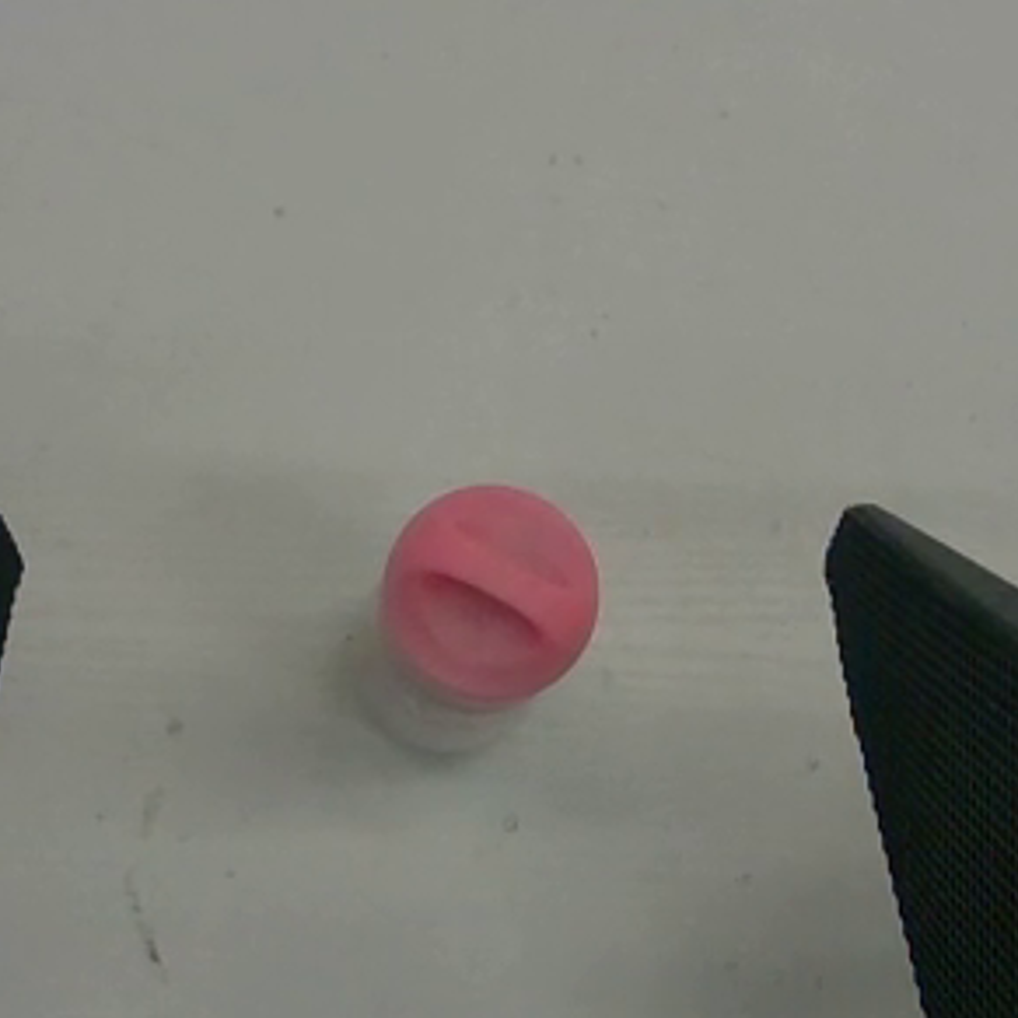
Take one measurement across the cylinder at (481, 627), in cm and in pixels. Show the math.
True size ≈ 3.9 cm
Edge pixels: (396, 542), (545, 690)
Apparent size = √((545 - 396)² + (690 - 542)²) = 210 px
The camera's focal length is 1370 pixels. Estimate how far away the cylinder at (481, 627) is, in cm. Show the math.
Depth = focal length · true size / apparent size = 1370 · 3.9 / 210 = 25.4 cm
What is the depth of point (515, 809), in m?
0.363
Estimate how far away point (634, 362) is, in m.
0.408
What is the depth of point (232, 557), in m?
0.376
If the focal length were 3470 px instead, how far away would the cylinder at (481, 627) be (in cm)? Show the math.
Depth = focal length · true size / apparent size = 3470 · 3.9 / 210 = 64.4 cm
